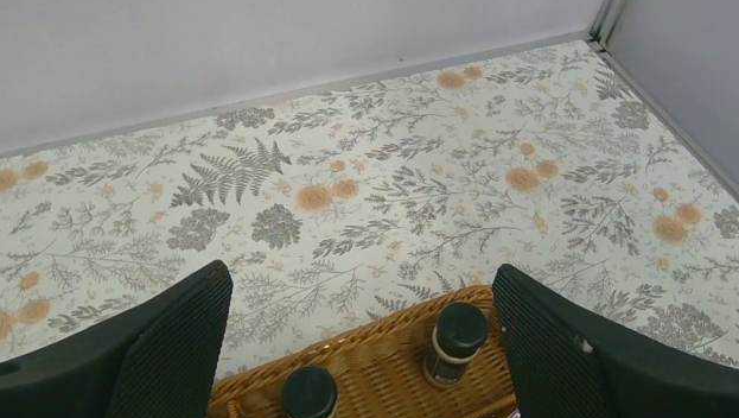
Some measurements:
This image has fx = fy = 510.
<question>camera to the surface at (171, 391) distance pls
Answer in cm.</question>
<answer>10.2cm.</answer>
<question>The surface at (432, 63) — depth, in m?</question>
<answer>0.784m.</answer>
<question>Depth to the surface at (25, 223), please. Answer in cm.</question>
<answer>58.7cm.</answer>
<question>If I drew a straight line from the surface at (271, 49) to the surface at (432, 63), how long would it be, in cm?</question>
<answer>25.0cm.</answer>
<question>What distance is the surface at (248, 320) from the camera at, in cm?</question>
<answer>52.4cm.</answer>
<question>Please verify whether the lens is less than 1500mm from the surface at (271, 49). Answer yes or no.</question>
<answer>Yes.</answer>
